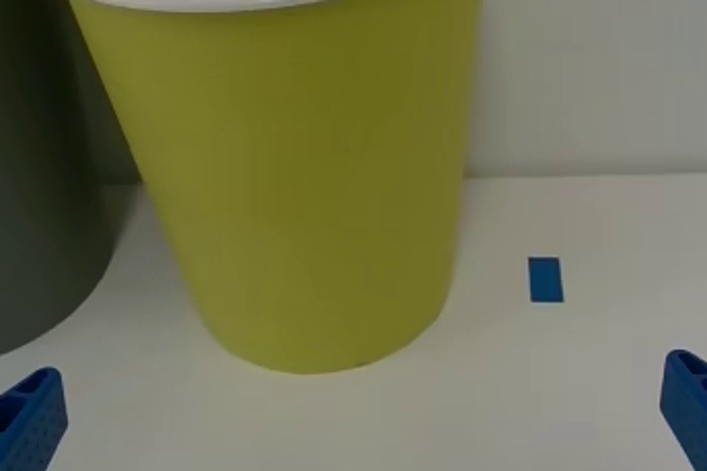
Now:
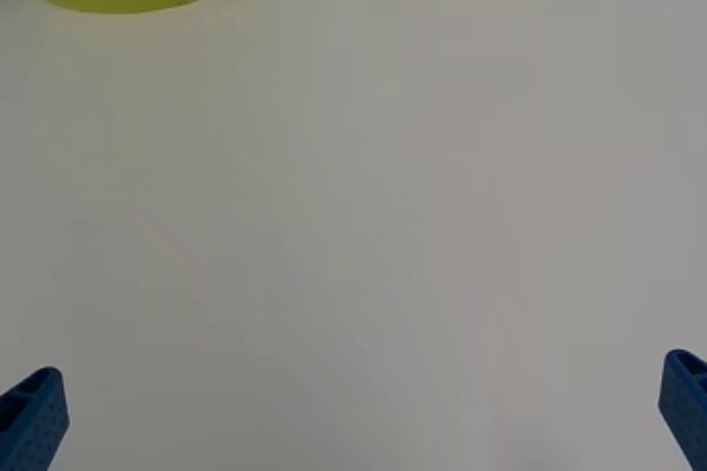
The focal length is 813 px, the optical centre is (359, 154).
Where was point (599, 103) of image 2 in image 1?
out of view
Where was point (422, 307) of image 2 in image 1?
out of view
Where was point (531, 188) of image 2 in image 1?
out of view
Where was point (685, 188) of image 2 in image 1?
out of view
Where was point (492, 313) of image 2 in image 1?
out of view
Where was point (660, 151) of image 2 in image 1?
out of view
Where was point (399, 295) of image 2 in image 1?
out of view
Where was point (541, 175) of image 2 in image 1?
out of view
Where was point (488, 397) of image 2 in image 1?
out of view
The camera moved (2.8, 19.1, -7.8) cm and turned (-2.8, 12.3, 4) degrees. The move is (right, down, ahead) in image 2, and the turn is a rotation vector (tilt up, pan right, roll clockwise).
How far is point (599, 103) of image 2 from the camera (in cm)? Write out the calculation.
In image 1: out of view, so can't triangulate
Depth ~ 42.5 cm
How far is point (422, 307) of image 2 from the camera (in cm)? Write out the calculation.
In image 1: out of view, so can't triangulate
Depth ~ 31.5 cm
